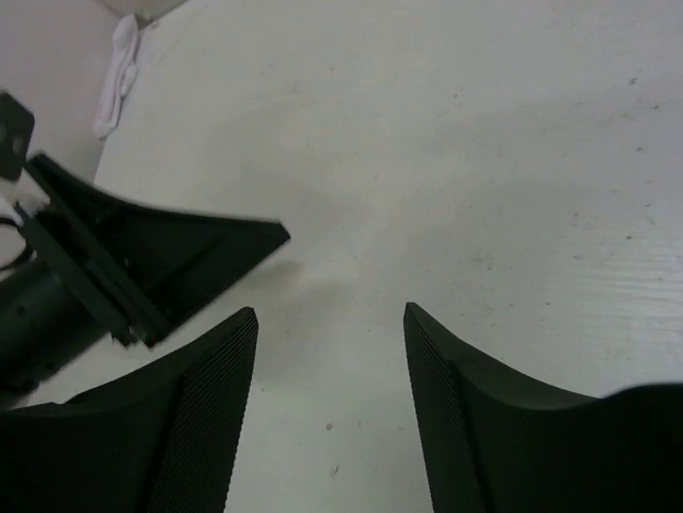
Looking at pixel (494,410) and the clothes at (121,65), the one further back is the clothes at (121,65).
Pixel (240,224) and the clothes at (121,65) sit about 64.4 cm from each other.
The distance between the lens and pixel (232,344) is 11.6 cm.
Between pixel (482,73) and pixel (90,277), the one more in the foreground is pixel (90,277).
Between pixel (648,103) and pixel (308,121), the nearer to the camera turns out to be pixel (648,103).
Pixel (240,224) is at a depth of 22.3 cm.
